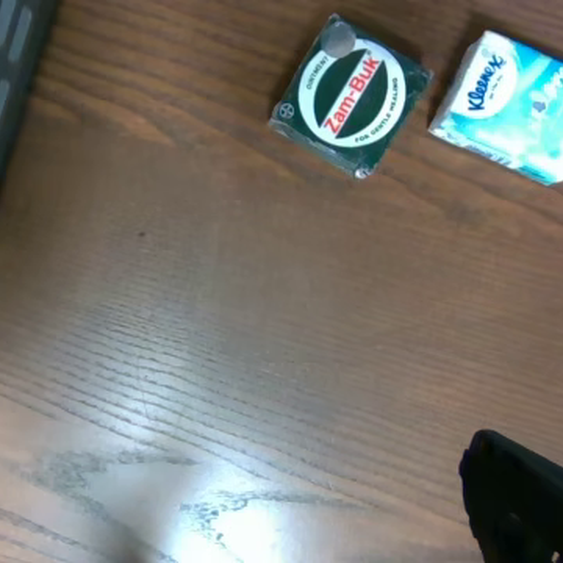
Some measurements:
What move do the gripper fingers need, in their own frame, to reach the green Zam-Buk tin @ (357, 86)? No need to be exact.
77 millimetres to the right, 48 millimetres up and 211 millimetres forward, gripper frame.
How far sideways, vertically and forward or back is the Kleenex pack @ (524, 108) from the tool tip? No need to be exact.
I'd say 161 millimetres to the right, 39 millimetres up and 200 millimetres forward.
